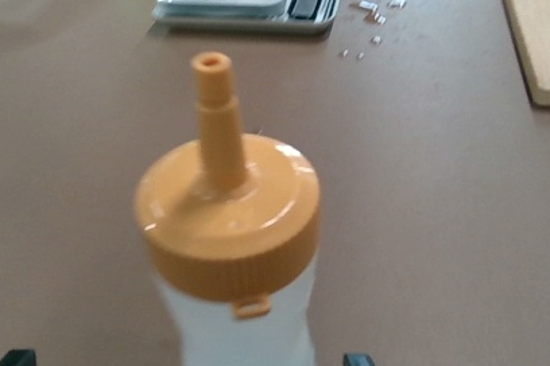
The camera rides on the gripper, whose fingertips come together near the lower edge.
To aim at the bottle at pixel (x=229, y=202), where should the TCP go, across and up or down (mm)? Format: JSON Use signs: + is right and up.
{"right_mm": 11, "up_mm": 54}
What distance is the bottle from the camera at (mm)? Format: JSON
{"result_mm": 141}
